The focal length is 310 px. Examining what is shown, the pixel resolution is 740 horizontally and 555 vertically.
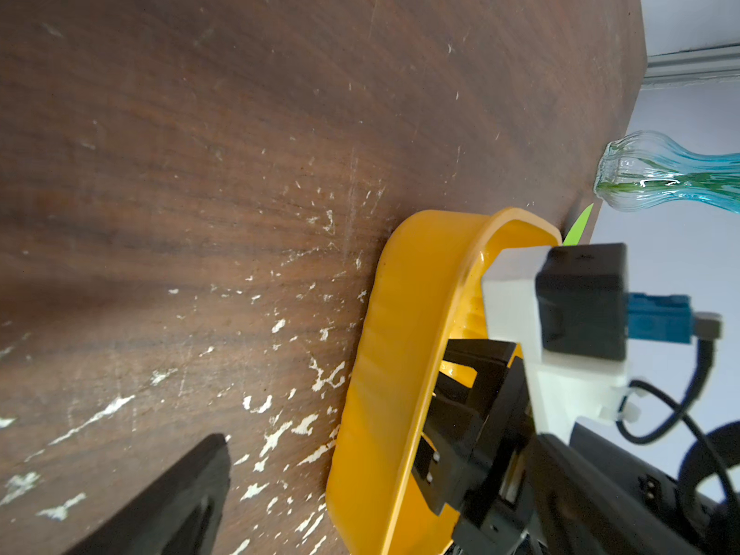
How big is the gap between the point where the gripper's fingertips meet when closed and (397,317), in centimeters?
7.8

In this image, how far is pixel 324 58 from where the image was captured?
13.6cm

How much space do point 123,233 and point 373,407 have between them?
0.137m

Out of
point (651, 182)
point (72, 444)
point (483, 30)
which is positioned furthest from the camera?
point (651, 182)

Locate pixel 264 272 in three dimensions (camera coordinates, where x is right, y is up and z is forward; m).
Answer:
(-0.049, 0.002, 0.145)

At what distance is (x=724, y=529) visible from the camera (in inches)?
4.05

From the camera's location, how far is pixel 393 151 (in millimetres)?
179

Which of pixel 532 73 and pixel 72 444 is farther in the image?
pixel 532 73

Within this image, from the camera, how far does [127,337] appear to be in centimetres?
11.5

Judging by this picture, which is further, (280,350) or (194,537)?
(280,350)

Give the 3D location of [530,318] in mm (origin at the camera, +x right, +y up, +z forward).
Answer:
(55, -13, 107)

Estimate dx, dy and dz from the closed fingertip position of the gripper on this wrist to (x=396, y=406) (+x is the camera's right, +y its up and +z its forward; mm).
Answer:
(12, -12, 64)

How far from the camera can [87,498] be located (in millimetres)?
122

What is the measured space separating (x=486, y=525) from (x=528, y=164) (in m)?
0.291

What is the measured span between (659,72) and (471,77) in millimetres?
627

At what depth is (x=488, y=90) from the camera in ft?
0.742

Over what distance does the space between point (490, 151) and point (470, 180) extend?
1.33 inches

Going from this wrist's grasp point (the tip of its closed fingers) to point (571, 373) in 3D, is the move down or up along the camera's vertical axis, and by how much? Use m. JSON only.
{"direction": "up", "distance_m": 0.019}

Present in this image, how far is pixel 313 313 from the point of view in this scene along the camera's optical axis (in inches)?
6.80

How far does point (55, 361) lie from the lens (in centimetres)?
10.4

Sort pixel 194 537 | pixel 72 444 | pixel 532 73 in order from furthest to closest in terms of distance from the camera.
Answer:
pixel 532 73
pixel 72 444
pixel 194 537

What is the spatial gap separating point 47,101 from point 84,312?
0.059 metres

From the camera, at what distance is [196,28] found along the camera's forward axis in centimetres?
10.3

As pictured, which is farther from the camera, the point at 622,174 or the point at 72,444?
the point at 622,174

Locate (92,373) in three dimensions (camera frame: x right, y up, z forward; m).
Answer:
(-0.097, -0.031, 0.111)

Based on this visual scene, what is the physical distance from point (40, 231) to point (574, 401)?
189mm

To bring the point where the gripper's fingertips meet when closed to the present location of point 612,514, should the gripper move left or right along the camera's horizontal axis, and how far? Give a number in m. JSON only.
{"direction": "right", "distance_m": 0.049}
